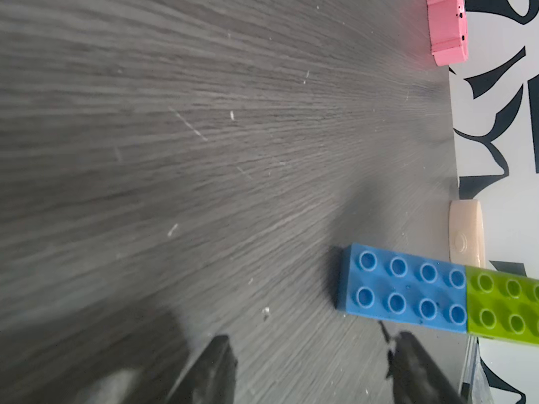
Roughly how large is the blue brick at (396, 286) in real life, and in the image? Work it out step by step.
Actual size ≈ 6.0 cm
Endpoints: (341, 276), (466, 299)
Size in the image = sqrt((466 - 341)^2 + (299 - 276)^2) = 127 px
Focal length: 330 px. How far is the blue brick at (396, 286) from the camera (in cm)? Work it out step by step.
Distance from the camera = focal length * actual size / size in the image = 330 * 6.0 / 127 = 15.6 cm
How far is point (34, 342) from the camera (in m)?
0.065
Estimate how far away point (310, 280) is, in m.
0.156
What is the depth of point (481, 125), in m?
0.663
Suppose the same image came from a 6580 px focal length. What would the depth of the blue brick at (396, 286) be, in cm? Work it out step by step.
Distance from the camera = focal length * actual size / size in the image = 6580 * 6.0 / 127 = 310.9 cm
